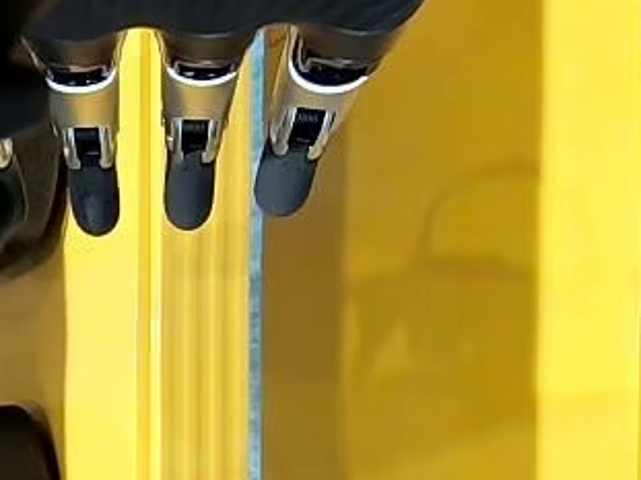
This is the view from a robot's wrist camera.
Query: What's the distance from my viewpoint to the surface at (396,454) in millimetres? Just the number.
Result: 547
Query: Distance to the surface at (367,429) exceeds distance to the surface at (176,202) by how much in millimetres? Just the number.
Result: 404
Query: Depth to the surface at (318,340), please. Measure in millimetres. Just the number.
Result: 629
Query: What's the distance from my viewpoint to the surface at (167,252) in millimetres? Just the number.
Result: 231
